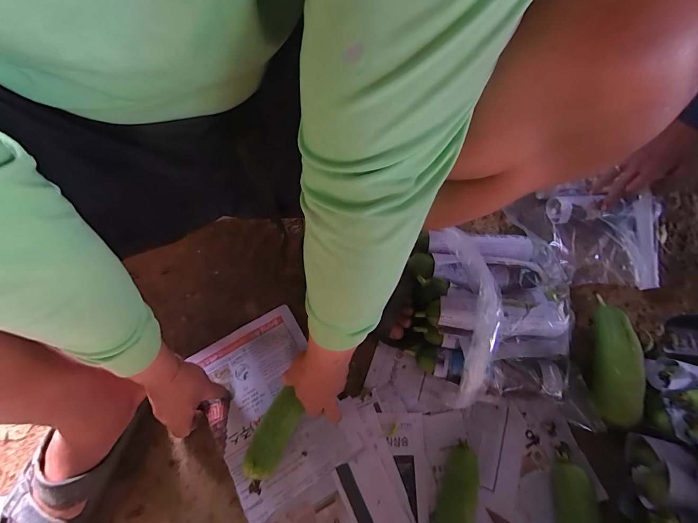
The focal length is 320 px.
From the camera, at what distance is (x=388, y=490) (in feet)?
1.613

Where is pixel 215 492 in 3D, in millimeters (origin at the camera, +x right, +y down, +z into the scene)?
(-202, 348, 485)

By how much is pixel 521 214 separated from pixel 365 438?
1.772ft

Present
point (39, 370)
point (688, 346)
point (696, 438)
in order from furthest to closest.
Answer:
point (688, 346) → point (696, 438) → point (39, 370)

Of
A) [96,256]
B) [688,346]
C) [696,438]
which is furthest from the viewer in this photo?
[688,346]

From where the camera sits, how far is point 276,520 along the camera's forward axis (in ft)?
1.555

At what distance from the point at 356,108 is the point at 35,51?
0.575ft

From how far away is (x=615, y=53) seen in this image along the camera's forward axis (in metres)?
0.143

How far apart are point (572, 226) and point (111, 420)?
0.847m

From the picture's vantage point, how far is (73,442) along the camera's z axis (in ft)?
1.340

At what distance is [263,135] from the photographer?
11.94 inches

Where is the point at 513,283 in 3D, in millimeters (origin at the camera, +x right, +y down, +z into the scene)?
(288, 38, 561)

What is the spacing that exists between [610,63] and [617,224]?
2.259 feet

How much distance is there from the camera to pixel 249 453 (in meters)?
0.466

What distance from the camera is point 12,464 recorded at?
19.31 inches

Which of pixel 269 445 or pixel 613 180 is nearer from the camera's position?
pixel 269 445

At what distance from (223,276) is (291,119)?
410 mm

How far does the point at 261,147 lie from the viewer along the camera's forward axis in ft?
1.029

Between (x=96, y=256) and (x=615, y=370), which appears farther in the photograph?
(x=615, y=370)

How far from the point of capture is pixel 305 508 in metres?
0.481

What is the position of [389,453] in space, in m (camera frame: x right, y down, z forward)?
(0.064, 0.304, 0.508)

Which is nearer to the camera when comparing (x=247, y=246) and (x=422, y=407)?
(x=422, y=407)

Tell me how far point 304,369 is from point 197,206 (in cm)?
23.1
